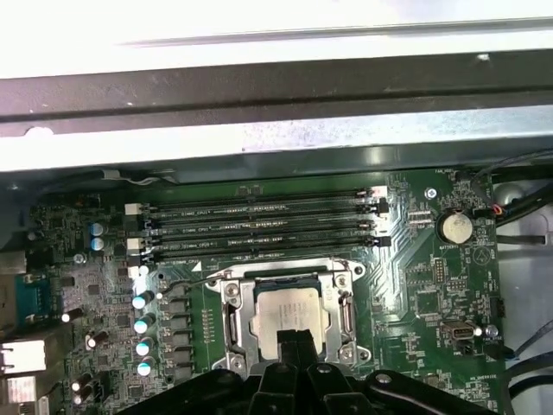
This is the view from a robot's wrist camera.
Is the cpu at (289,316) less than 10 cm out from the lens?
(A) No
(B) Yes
A
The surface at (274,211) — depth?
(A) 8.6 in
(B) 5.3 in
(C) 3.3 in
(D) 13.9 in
A
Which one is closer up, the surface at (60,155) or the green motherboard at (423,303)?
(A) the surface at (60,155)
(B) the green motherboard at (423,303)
A
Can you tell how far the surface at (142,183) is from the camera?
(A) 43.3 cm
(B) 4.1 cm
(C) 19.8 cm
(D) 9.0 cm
C
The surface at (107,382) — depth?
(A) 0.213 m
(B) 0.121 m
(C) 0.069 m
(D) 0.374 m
A
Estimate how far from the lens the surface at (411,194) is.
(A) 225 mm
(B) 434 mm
A
